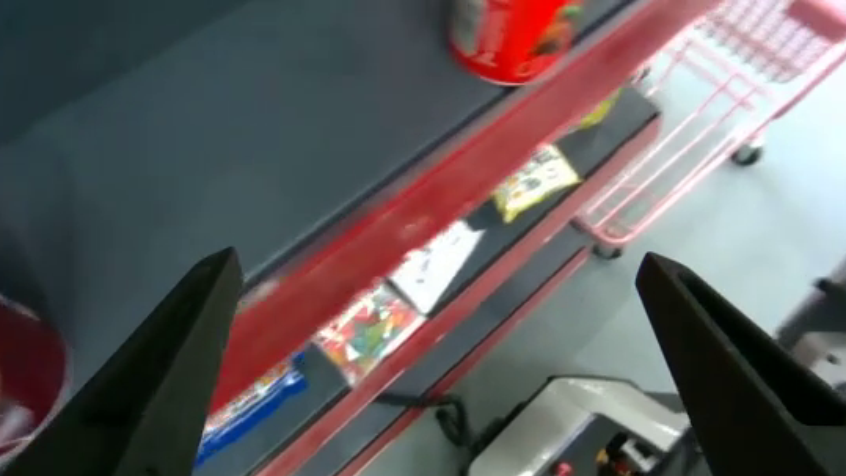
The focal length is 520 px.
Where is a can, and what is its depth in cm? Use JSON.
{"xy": [510, 33], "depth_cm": 24.8}
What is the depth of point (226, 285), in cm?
11.4
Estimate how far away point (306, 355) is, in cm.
63.0
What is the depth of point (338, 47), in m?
0.28
